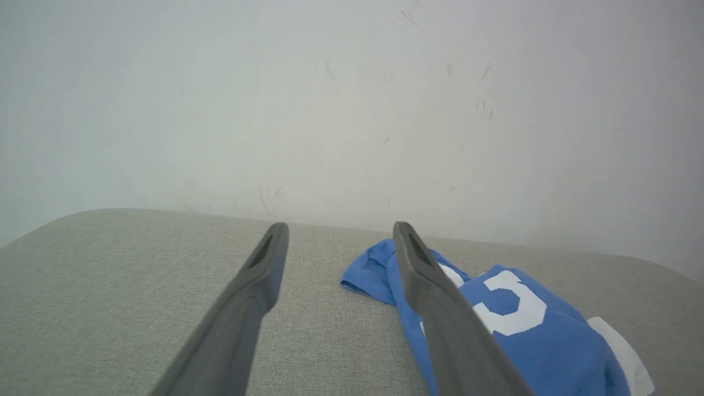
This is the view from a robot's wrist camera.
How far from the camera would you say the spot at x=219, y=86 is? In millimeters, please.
around 458 millimeters
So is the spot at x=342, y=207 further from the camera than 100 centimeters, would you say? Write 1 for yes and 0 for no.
0
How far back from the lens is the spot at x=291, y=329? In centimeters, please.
around 23.2 centimeters
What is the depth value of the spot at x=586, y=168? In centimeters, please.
around 54.5 centimeters
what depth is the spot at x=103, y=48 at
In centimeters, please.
around 42.4 centimeters
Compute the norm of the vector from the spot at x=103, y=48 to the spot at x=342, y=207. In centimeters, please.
around 49.6 centimeters
